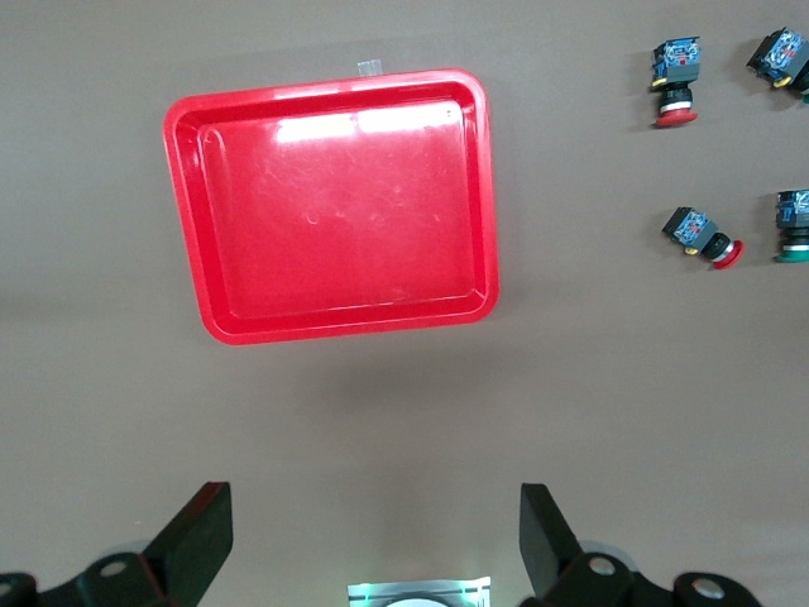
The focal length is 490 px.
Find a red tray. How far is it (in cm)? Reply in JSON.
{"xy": [335, 201], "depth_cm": 54.0}
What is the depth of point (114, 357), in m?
0.587
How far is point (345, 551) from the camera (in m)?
0.657
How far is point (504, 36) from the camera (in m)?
0.501
